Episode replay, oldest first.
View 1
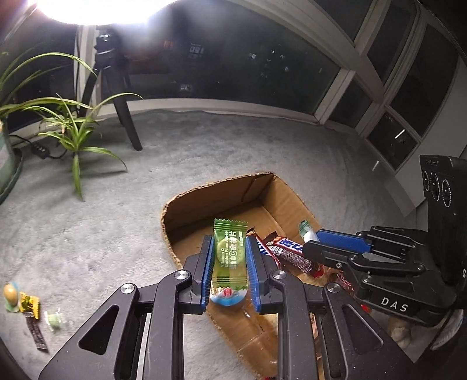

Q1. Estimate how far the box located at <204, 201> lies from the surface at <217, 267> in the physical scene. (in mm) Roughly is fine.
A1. 101 mm

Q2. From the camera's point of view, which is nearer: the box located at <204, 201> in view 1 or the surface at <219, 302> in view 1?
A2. the surface at <219, 302> in view 1

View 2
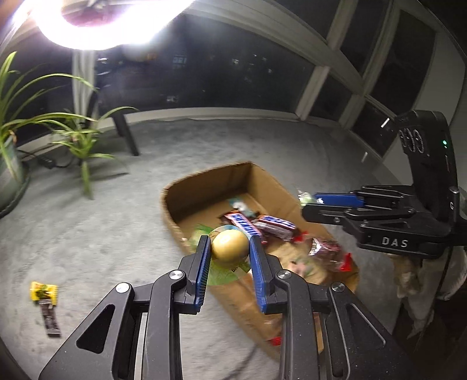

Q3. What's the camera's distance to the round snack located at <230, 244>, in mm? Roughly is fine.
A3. 115 mm

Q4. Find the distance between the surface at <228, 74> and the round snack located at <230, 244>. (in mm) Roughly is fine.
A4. 547 mm

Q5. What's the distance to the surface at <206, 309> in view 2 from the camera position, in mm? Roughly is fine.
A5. 179 mm

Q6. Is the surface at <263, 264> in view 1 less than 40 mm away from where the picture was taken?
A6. no

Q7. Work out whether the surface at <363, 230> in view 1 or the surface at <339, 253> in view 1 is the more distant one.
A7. the surface at <363, 230> in view 1

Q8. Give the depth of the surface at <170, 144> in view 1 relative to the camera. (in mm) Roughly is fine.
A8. 314 mm

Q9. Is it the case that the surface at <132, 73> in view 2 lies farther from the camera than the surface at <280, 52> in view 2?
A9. no

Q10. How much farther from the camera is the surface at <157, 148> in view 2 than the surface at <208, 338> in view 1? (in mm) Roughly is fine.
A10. 215 mm

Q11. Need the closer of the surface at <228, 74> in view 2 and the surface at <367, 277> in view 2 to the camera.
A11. the surface at <367, 277> in view 2

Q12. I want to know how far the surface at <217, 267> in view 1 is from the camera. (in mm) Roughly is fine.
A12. 115 mm

